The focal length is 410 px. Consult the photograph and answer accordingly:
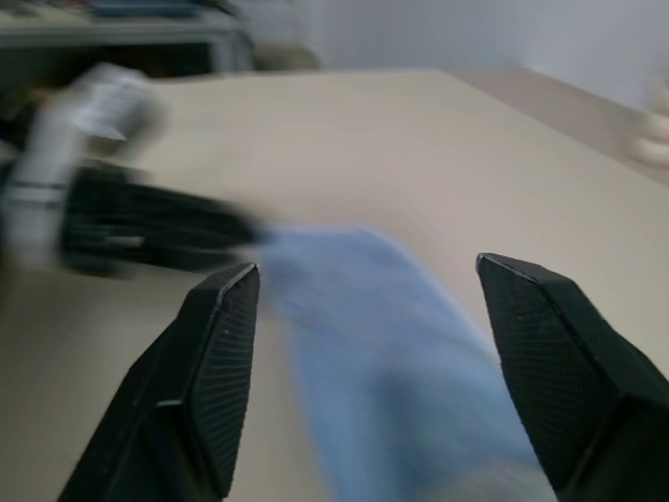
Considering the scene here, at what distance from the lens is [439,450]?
0.18 meters

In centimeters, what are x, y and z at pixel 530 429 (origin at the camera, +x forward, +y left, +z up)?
(7.7, -3.8, -3.3)

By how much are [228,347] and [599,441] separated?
6.1cm

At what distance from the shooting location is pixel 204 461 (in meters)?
0.06

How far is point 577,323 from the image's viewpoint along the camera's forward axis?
66 millimetres

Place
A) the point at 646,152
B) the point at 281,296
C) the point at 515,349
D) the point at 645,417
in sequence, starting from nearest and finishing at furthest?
1. the point at 645,417
2. the point at 515,349
3. the point at 281,296
4. the point at 646,152

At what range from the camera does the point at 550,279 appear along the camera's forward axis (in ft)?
0.25

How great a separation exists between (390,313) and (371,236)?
0.256 ft

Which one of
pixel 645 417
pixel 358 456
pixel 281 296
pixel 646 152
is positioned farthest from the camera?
pixel 646 152

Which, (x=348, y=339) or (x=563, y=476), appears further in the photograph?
(x=348, y=339)

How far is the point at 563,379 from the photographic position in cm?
6.7

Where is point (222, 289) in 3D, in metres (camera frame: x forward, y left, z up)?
(0.076, 0.020, -0.007)

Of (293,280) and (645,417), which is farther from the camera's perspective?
(293,280)

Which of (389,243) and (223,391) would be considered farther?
(389,243)

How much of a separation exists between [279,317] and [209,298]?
0.17m

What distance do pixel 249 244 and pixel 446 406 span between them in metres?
0.14

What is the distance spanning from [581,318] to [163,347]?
6.8 centimetres

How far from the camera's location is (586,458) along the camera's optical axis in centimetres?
6.3

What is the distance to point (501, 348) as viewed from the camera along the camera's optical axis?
0.298 feet

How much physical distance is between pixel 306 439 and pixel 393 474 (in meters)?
0.04

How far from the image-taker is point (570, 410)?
0.215ft

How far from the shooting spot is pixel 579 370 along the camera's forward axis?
64 mm

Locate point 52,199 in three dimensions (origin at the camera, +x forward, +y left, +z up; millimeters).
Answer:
(198, 135, 25)
